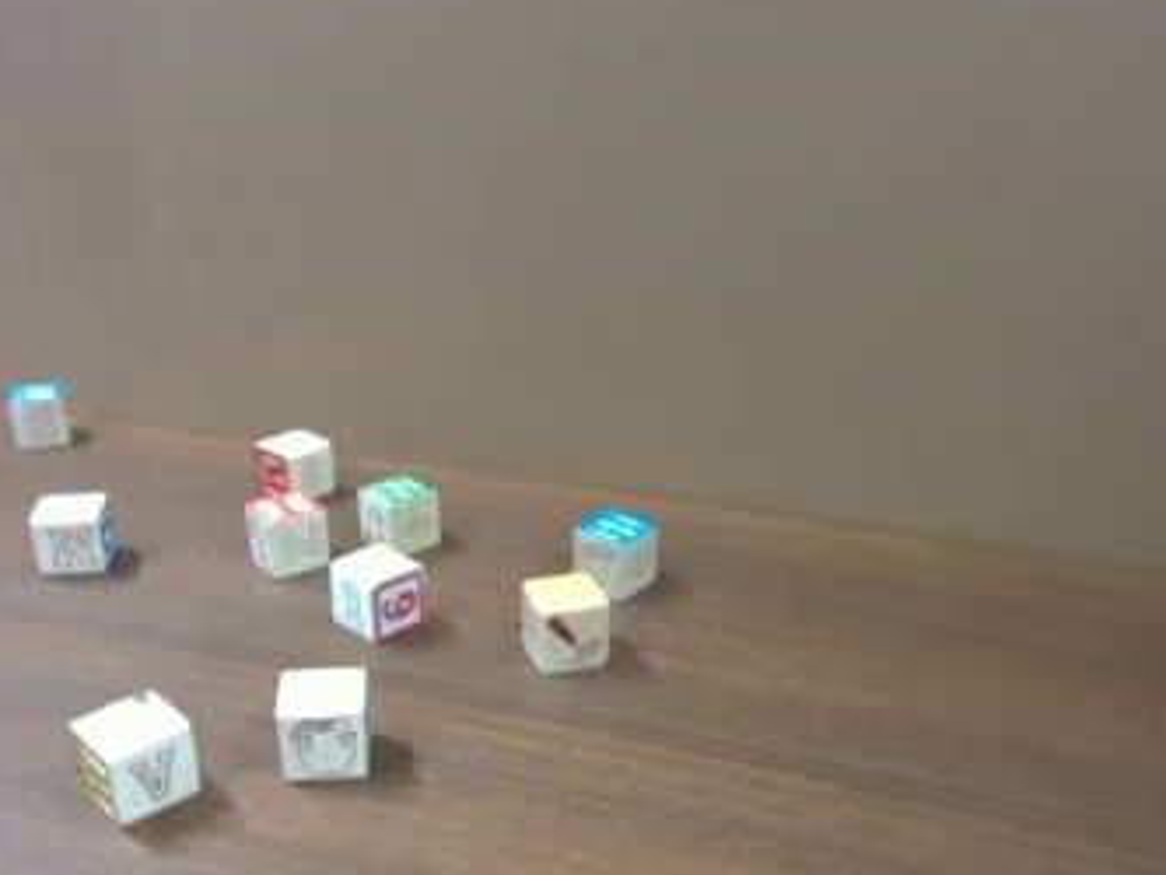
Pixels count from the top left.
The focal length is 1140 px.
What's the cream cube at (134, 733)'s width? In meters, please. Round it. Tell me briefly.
The real-world width of the cream cube at (134, 733) is close to 0.04 m.
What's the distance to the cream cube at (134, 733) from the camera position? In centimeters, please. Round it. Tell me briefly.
The cream cube at (134, 733) is at a depth of 38 cm.
